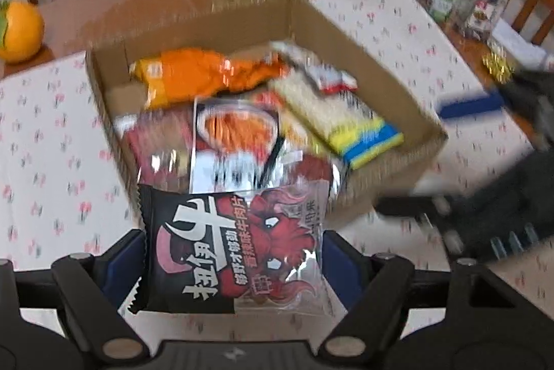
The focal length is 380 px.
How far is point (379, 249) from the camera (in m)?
0.30
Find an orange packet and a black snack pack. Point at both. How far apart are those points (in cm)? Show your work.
Orange packet: at (180, 75), depth ≈ 36.2 cm
Black snack pack: at (242, 249), depth ≈ 14.1 cm
Offset in the image plane ≈ 12.2 cm
Depth offset = 36.2 − 14.1 = 22.1 cm
Straight-line distance = √(offset in the image plane² + depth offset²) = √(12.2² + 22.1²) = 25.2 cm
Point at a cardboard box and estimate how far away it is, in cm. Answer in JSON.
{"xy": [242, 31], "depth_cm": 42.1}
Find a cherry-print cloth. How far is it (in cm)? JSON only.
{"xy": [8, 169], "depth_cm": 33.3}
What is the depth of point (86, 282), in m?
0.08
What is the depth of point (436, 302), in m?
0.09
